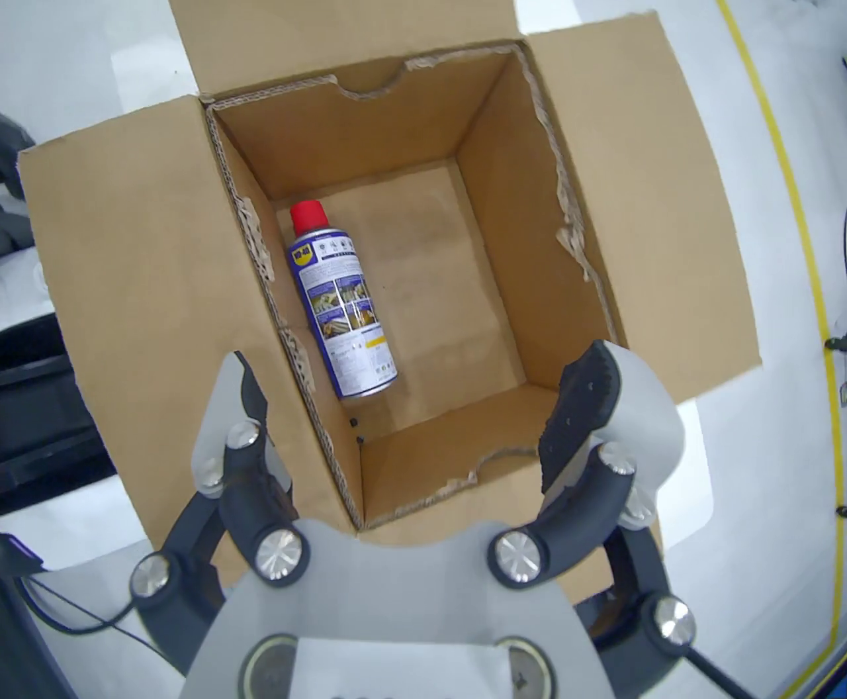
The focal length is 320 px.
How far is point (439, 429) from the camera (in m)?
0.33
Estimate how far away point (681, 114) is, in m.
0.23
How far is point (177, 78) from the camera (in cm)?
32.1
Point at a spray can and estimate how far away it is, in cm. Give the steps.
Location: (340, 304)
Endpoints: (303, 201), (370, 395)
Size in the image = √((370 - 303)² + (395 - 201)²) = 205 px
Physical size ≈ 19.5 cm
Depth = focal length · physical size / size in the image = 320 · 19.5 / 205 = 30.4 cm
